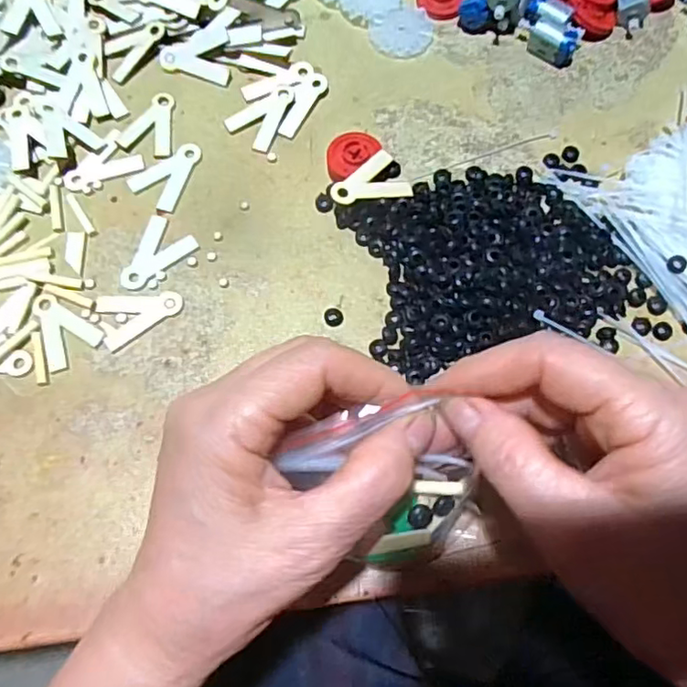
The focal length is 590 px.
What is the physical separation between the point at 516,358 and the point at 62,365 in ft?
0.780

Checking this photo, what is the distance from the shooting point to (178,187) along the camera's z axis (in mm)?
347

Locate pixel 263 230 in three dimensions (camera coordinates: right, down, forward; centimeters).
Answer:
(-4.5, -6.4, 33.5)

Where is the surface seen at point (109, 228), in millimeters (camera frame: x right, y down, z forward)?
(-133, -65, 340)

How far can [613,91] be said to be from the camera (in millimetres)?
364

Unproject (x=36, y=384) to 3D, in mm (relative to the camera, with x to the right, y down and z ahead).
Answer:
(-159, 22, 306)

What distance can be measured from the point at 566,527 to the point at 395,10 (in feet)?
1.102

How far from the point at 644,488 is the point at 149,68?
1.188 feet

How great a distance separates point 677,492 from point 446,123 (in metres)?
0.264

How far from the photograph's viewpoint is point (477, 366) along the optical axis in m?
0.194

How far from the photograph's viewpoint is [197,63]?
37.1 centimetres

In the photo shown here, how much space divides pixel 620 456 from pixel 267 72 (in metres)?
0.311

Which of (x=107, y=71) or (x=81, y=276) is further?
(x=107, y=71)

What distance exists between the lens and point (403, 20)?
378mm

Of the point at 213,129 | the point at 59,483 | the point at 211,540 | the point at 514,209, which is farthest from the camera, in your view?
the point at 213,129

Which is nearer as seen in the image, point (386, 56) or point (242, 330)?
point (242, 330)

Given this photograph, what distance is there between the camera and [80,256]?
33.3cm

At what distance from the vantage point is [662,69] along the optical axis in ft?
1.206

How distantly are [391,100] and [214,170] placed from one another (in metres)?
0.116

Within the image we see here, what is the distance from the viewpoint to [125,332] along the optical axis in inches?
12.45

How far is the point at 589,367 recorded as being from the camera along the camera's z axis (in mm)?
177

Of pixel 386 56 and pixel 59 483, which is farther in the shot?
pixel 386 56

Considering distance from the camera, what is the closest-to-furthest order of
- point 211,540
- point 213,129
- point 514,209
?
point 211,540, point 514,209, point 213,129
